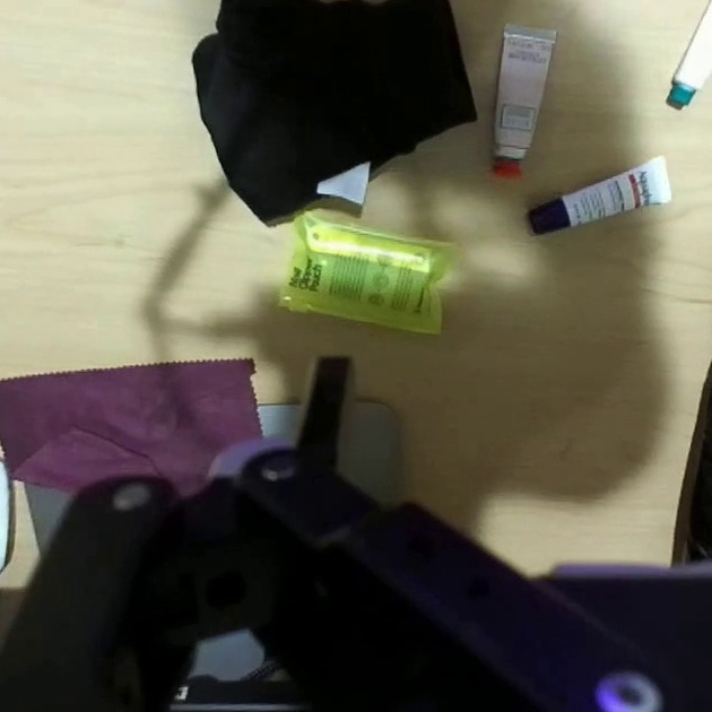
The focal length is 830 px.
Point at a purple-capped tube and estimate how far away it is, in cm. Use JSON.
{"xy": [602, 197], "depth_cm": 47.4}
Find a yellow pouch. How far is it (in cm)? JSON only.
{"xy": [370, 272], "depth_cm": 48.1}
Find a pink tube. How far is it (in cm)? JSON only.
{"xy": [522, 97], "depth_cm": 45.0}
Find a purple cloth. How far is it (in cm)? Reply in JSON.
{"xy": [124, 414], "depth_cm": 51.7}
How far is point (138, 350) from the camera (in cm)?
51.2
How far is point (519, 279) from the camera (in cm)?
50.7
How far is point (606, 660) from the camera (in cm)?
7.3
